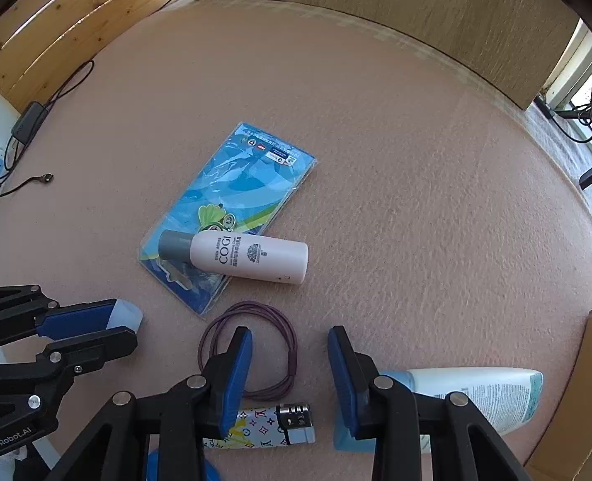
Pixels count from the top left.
[INFO] the point at 91,368 depth (from camera): 8.2cm
[INFO] the point at 270,268 depth value: 11.3cm
[INFO] camera depth of the point at 106,346: 9.4cm
[INFO] the point at 285,421 range from camera: 9.9cm
[INFO] the point at 193,106 camera range: 17.4cm
[INFO] depth of the point at 264,320: 12.5cm
[INFO] the point at 258,307 distance to camera: 12.6cm
